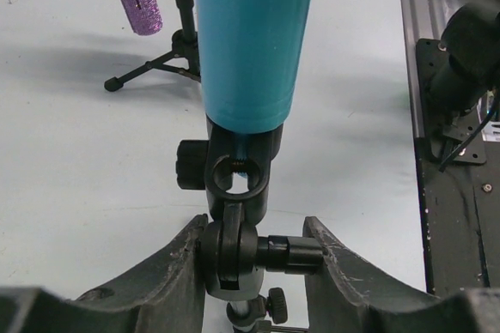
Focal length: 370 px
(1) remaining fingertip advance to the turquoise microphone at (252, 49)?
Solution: Along the gripper's pointing direction, the turquoise microphone at (252, 49) lies ahead of the fingertips by 0.8 centimetres.
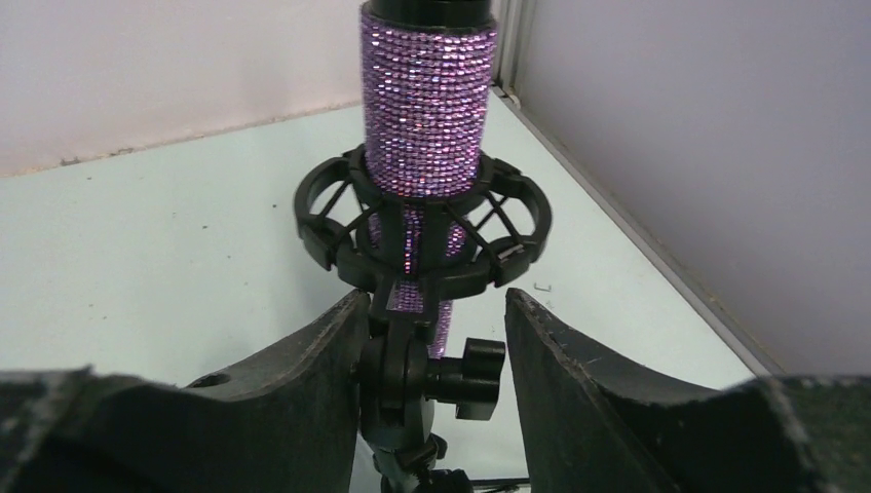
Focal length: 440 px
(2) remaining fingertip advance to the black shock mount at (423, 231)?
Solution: Along the gripper's pointing direction, the black shock mount at (423, 231) lies ahead of the fingertips by 1.7 centimetres.
